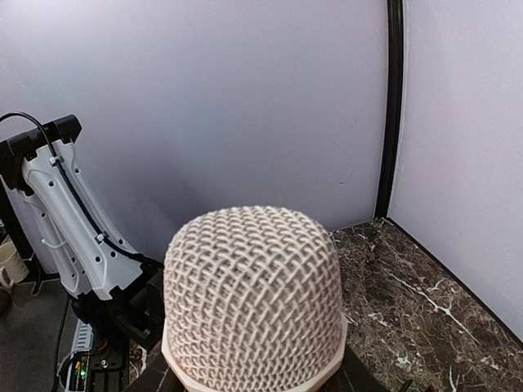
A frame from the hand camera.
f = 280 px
1. Euclidean distance, fingertips → the microphone at column 257, row 322 (mm)? Return JSON.
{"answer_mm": 45}
